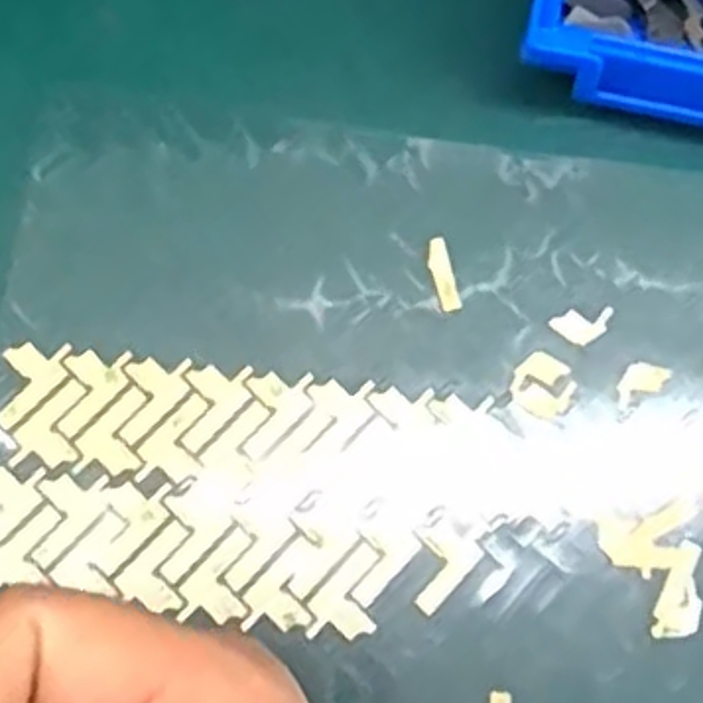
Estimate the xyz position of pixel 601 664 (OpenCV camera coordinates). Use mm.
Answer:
(65, 80, 304)

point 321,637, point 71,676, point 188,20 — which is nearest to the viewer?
point 71,676

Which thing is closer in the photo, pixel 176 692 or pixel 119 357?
pixel 176 692

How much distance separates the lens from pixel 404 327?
1.049 feet

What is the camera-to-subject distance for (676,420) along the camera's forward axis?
31.7 cm

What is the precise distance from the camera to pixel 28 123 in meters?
0.33

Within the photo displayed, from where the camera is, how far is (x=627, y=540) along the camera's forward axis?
309 mm

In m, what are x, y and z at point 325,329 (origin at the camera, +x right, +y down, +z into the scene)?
(-0.007, -0.006, 0.319)

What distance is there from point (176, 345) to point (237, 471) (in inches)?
1.52

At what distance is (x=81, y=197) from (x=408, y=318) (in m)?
0.10

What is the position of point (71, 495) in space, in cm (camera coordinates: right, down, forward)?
(-7.4, 3.8, 31.0)

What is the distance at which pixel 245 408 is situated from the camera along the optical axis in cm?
31.5

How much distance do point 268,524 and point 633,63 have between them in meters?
0.16

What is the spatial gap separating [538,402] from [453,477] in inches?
1.25

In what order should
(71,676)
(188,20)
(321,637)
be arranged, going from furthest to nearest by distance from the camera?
(188,20) > (321,637) > (71,676)

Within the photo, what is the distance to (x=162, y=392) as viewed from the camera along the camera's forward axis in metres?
0.32

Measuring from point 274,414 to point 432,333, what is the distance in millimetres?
49

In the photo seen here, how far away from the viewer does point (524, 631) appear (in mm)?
305

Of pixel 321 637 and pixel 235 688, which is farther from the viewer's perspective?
pixel 321 637

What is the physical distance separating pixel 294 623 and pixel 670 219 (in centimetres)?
15.5

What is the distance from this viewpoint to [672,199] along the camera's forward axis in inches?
13.03

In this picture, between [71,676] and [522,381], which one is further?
[522,381]

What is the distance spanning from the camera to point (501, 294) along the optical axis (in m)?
0.32
